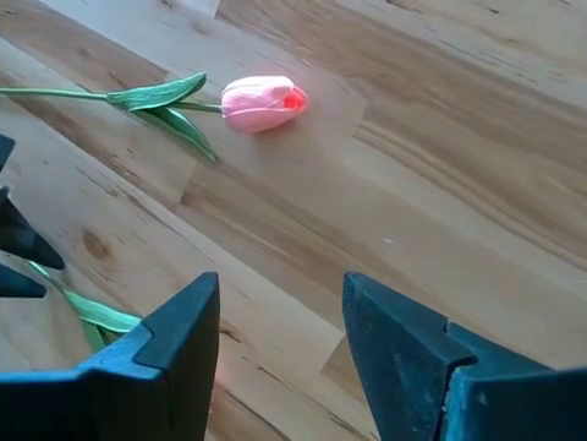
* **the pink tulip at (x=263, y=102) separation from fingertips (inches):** 5.5
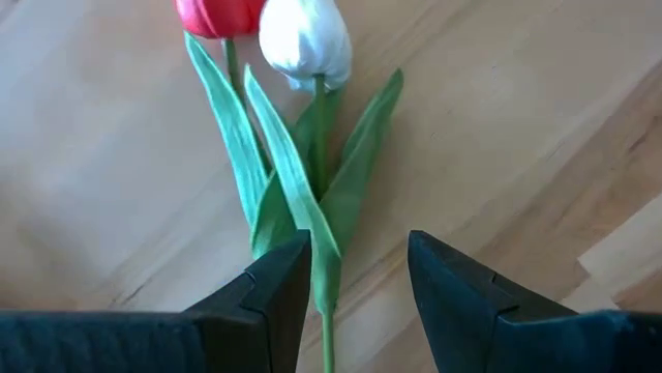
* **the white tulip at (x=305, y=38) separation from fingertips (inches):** 2.7
